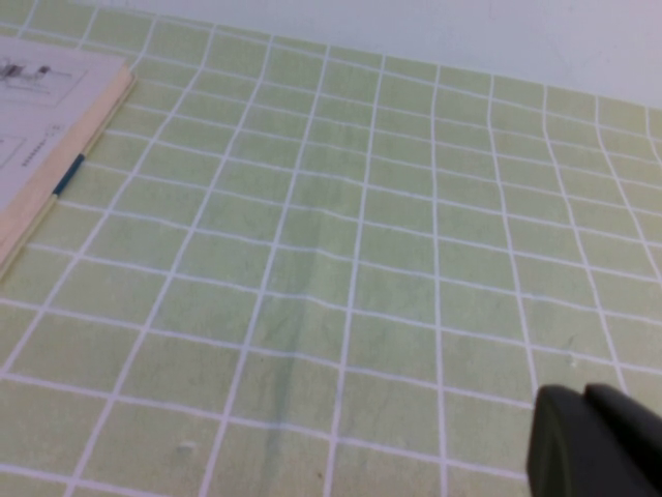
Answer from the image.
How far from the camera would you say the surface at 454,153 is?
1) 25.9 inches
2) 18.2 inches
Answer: 2) 18.2 inches
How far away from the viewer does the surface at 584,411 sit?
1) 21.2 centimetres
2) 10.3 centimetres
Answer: 2) 10.3 centimetres
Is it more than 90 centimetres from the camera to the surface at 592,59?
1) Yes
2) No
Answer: 2) No
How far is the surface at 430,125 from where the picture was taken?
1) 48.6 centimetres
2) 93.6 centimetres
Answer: 1) 48.6 centimetres
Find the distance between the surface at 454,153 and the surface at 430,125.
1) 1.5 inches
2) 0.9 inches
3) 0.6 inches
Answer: 1) 1.5 inches
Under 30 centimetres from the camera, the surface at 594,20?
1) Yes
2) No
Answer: 2) No
